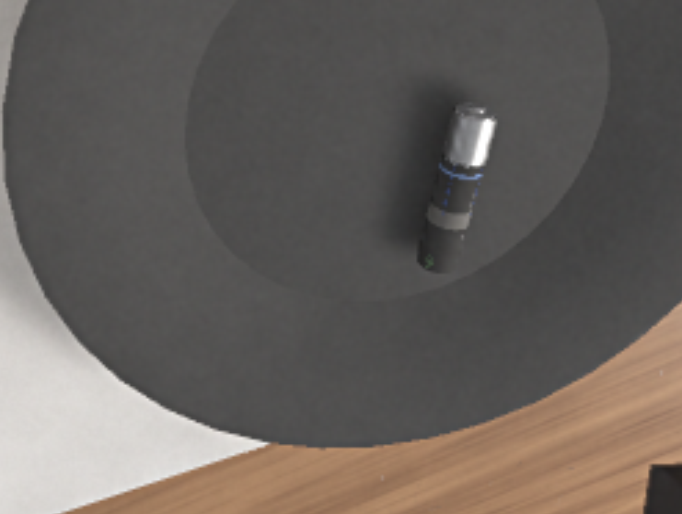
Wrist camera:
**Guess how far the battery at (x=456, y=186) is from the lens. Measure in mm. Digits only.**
206

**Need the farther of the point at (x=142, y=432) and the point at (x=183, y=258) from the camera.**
point at (x=142, y=432)

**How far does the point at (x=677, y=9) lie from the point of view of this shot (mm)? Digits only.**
198

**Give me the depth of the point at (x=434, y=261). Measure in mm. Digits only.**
218

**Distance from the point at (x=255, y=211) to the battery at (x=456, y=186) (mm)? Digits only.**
50

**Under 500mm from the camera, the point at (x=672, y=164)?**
yes

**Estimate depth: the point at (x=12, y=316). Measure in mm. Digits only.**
211

